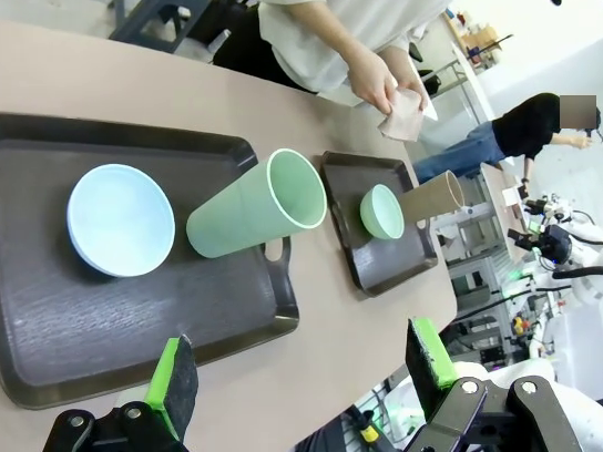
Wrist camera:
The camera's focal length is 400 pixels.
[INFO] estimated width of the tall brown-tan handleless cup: 2.7in
